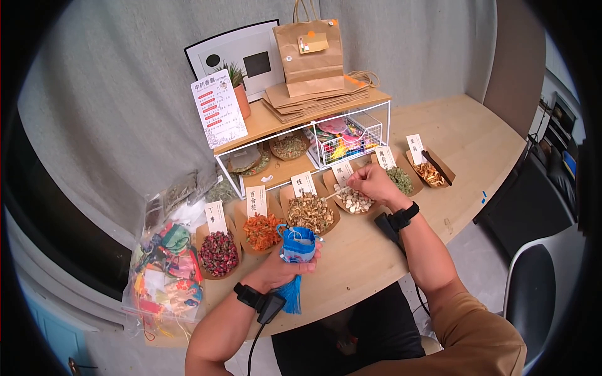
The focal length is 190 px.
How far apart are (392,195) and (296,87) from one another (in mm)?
348

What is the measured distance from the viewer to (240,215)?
493 millimetres

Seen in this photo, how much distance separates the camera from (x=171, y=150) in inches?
21.75

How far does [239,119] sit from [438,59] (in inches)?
35.93

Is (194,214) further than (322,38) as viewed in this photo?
Yes

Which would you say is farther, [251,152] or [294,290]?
[251,152]

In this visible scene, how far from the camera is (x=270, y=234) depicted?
0.441 meters

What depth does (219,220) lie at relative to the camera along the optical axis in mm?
477

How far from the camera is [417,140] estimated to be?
0.531m

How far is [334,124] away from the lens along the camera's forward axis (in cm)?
60.2

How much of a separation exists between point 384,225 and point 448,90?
3.359 feet

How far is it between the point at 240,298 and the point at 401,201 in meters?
0.362

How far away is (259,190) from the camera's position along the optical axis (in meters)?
0.513

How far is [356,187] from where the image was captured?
39.5 cm

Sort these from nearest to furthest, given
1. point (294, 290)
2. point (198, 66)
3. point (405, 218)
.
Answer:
1. point (405, 218)
2. point (294, 290)
3. point (198, 66)

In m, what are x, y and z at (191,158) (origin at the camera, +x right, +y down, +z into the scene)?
(-0.396, -0.104, 0.633)

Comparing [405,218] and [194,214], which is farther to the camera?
[194,214]

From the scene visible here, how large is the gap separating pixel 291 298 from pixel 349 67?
0.732 m

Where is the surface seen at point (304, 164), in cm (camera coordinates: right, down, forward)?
(1.9, -6.7, 57.2)

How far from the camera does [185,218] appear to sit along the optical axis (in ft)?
1.680

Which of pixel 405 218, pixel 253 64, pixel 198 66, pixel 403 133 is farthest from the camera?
pixel 403 133

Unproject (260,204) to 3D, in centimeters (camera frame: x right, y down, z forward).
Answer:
(-10.0, 4.8, 50.4)

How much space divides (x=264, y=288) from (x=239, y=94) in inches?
18.18
